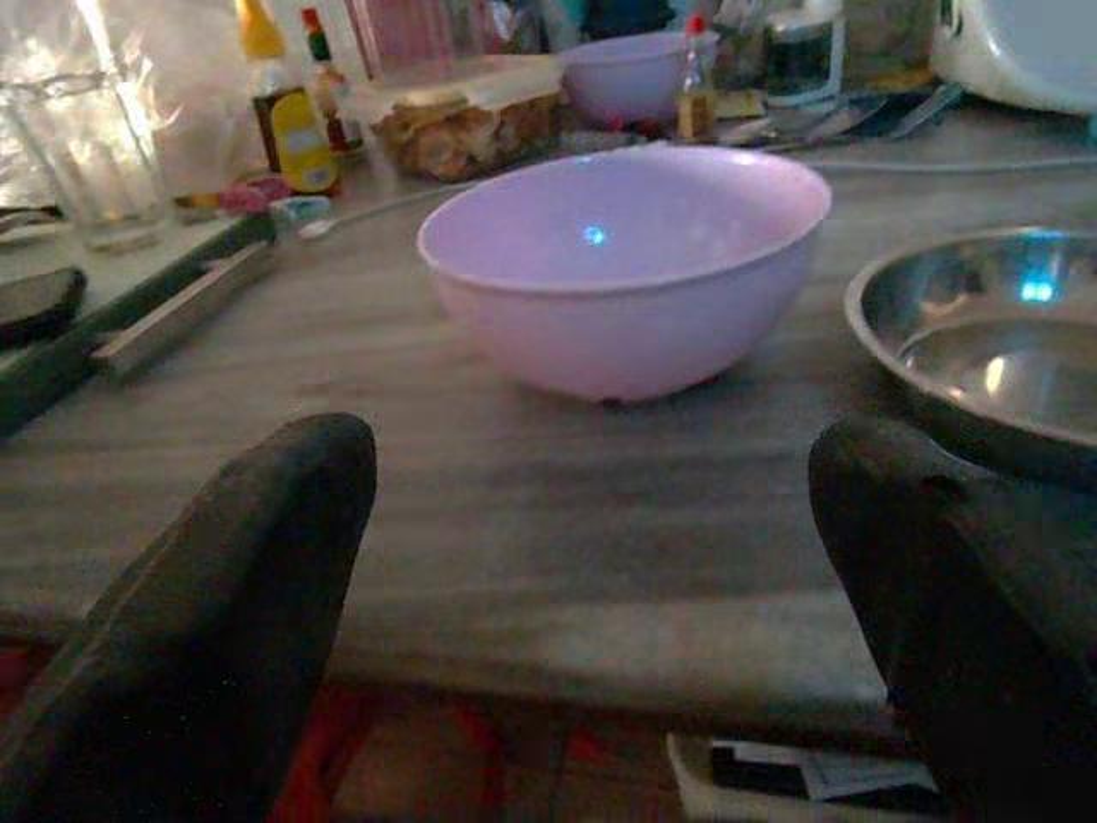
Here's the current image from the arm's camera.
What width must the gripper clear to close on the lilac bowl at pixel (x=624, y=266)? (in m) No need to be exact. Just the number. 0.12
